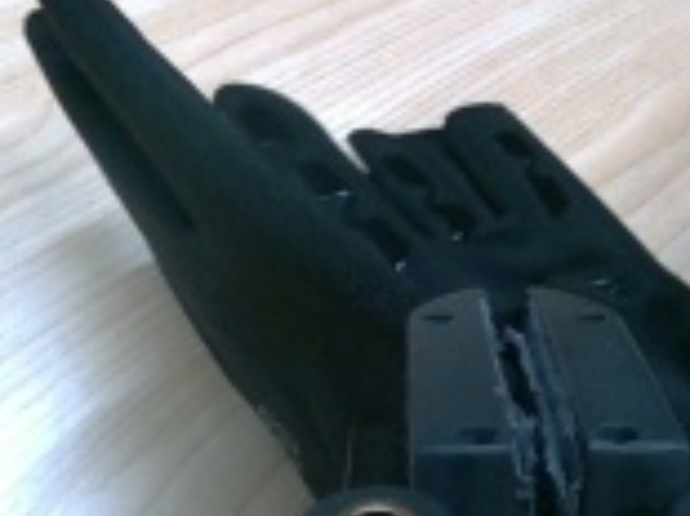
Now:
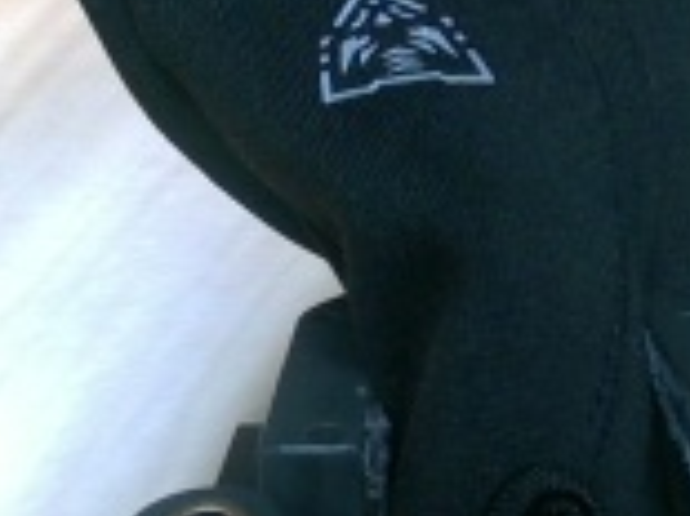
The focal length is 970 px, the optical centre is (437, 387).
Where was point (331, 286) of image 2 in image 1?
hidden
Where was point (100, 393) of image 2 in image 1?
[99, 430]
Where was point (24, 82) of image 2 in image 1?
hidden
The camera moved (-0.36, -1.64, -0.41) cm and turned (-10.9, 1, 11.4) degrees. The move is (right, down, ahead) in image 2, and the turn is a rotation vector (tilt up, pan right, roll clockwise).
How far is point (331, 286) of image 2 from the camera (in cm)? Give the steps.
Match in image 1: hidden, so can't triangulate
Depth ~ 22.5 cm
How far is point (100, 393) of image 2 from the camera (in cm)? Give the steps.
Match in image 1: (99, 430)
Lens distortion: small
Corrected for the turn = (99, 430) rotated by (10.9, -1, -11.4) degrees = (76, 314)
Parallax in y = 314 - 393 = -79 px
Pixels from centre = 314 - 387 = -73 px
Depth = (focal length * move down - pixels from centre * move ahead) / parallax = (970 * (-1.64) - (-73) * (-0.41)) / (-79) = (-1590.8 - 29.93) / (-79) = -1620.73 / (-79) = 20.5 cm
